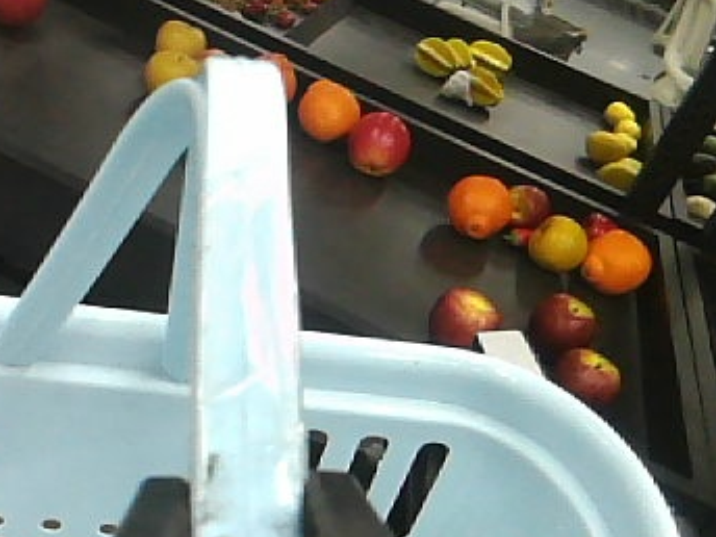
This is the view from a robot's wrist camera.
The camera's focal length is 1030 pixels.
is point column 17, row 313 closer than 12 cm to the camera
no
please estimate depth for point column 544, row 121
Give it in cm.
The depth is 215.8 cm.
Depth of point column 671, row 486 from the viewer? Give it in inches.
I'd say 39.9 in.
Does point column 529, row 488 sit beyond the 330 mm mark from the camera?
no
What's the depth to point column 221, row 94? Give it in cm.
Close to 16.4 cm.
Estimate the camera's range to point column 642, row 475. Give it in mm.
Roughly 253 mm from the viewpoint.
